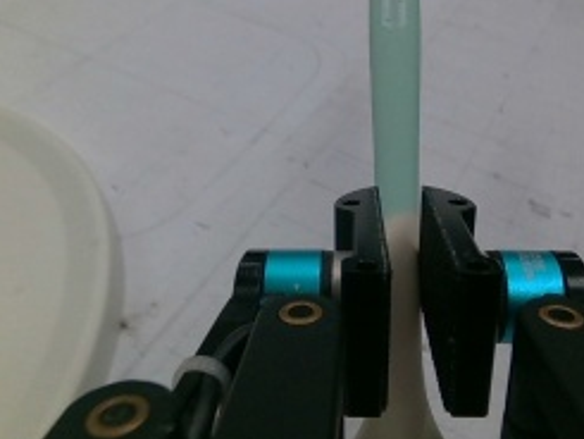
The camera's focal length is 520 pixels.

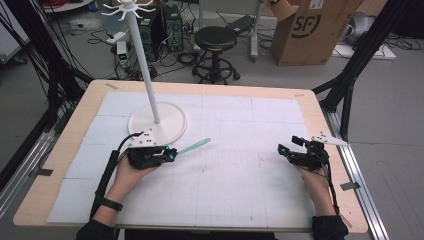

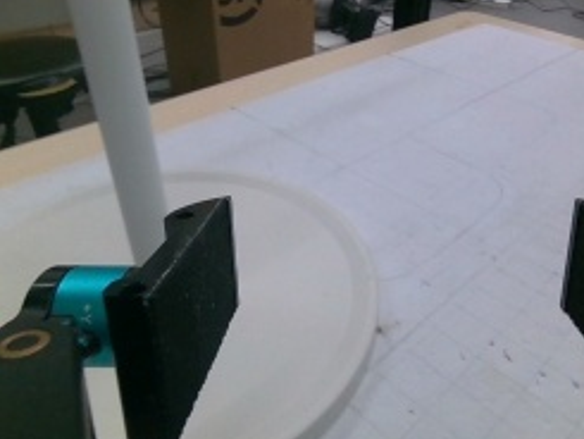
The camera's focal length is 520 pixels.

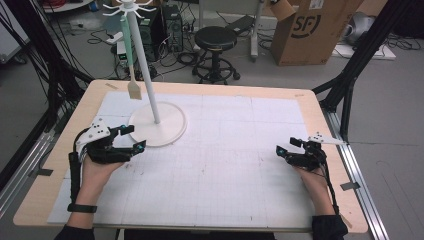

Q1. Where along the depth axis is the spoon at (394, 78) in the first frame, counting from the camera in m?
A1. Approx. 0.117 metres

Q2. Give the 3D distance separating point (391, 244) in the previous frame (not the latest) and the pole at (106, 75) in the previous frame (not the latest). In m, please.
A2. Approx. 0.174 metres

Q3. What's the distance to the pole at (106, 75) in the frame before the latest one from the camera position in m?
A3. Approx. 0.186 metres

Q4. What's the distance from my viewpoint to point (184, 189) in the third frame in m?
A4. Approx. 0.322 metres

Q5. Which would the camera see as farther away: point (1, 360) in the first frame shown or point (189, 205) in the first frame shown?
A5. Point (189, 205) in the first frame shown

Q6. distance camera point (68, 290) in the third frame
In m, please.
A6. Approx. 0.082 metres

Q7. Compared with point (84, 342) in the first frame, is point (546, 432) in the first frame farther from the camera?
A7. No

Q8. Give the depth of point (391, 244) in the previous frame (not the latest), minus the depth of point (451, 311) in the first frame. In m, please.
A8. 0.215 metres

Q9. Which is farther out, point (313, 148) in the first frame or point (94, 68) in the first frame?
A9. Point (94, 68) in the first frame

